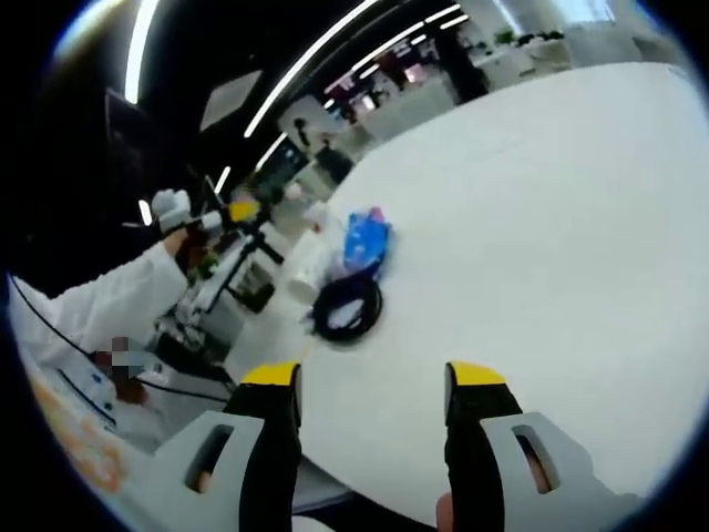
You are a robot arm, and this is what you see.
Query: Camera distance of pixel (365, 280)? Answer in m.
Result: About 0.343m
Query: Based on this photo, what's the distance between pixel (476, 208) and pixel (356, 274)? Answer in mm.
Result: About 212mm
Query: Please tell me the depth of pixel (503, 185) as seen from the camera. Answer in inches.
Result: About 12.4in
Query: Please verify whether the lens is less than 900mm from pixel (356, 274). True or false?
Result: True
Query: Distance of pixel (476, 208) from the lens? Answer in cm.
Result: About 32.4cm
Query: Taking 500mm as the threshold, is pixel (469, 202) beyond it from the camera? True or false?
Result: False
